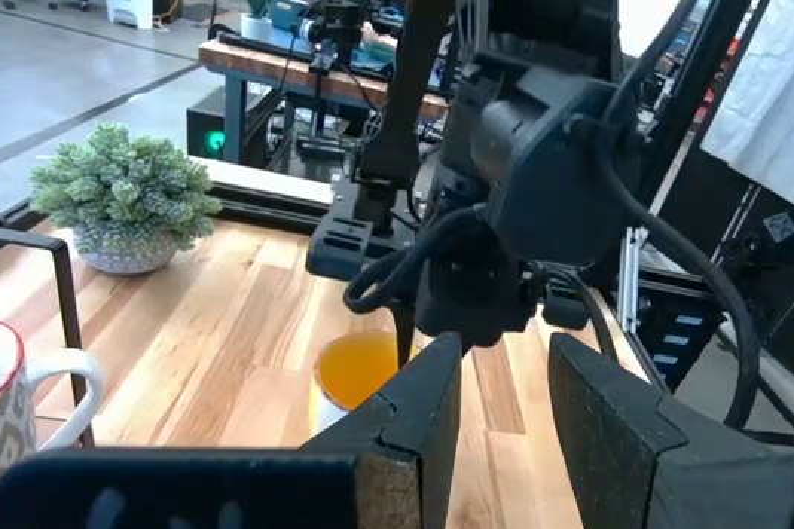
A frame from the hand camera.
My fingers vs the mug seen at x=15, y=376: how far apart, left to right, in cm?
Around 21.1 centimeters left.

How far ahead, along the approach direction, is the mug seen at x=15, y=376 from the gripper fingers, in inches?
3.4 inches more.

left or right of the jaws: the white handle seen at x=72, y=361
I'd say left.

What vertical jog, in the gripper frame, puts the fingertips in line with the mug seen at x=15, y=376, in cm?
Move the gripper 6.1 centimeters down.

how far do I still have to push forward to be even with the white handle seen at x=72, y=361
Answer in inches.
That'd be 4.3 inches.

